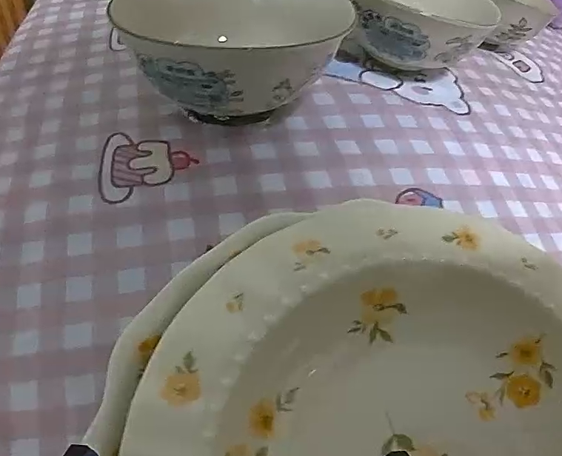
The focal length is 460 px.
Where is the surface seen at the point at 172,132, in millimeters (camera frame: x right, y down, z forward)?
(-59, -56, 250)

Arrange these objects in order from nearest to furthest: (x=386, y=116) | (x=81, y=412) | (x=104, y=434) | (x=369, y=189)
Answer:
1. (x=104, y=434)
2. (x=81, y=412)
3. (x=369, y=189)
4. (x=386, y=116)

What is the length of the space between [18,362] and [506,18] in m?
0.425

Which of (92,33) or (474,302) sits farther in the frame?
(92,33)

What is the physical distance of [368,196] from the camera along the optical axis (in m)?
0.235

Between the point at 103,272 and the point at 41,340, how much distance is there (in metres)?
0.041

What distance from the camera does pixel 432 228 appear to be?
0.168 m

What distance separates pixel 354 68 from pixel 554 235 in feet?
0.577

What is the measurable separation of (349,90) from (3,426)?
10.82 inches

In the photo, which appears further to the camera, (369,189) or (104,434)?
(369,189)

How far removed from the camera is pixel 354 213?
16.8cm

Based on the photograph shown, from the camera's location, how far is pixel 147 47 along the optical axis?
0.185 m

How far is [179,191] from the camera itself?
222 millimetres

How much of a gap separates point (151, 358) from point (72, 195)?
12.5 centimetres

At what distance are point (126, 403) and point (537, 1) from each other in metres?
0.487

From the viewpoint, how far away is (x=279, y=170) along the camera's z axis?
23.8 centimetres

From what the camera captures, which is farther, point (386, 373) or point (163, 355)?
point (386, 373)

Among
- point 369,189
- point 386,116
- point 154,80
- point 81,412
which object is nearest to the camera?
point 81,412

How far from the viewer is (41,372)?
0.157 m

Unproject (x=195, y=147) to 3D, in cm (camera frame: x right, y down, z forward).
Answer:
(-4.5, -4.5, 24.4)

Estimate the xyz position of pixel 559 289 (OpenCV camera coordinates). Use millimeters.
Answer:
(113, 18, 159)

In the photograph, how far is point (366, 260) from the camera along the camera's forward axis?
0.155m

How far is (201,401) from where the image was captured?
12.0cm
